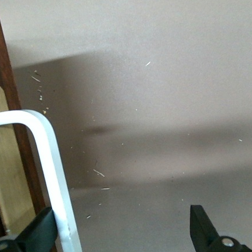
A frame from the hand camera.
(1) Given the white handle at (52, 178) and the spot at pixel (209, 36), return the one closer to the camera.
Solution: Should be the white handle at (52, 178).
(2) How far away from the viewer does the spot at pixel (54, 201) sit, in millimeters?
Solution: Roughly 144 millimeters.
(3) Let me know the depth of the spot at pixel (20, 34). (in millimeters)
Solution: The spot at pixel (20, 34) sits about 280 millimeters away.
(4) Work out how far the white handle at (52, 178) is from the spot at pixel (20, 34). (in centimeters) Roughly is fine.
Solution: Around 22 centimeters.
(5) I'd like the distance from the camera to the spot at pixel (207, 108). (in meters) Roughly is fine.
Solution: Roughly 0.26 meters.
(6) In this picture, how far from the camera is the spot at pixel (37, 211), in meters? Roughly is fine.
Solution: Close to 0.18 meters.
